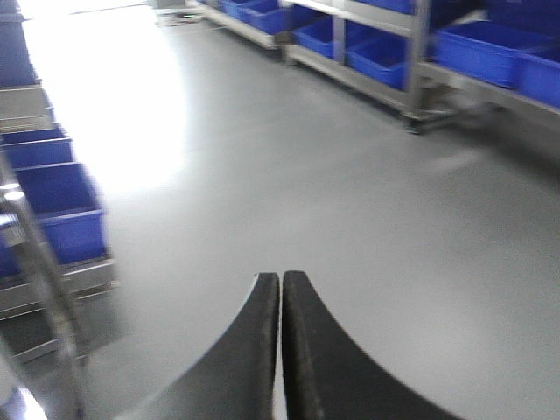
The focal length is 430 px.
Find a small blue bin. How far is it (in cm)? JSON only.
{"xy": [41, 152], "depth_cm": 145.0}
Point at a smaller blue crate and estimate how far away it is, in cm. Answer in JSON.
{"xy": [539, 67], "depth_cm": 169.8}
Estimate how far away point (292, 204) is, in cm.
187.3
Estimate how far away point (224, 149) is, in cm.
232.1
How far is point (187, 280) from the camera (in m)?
1.513
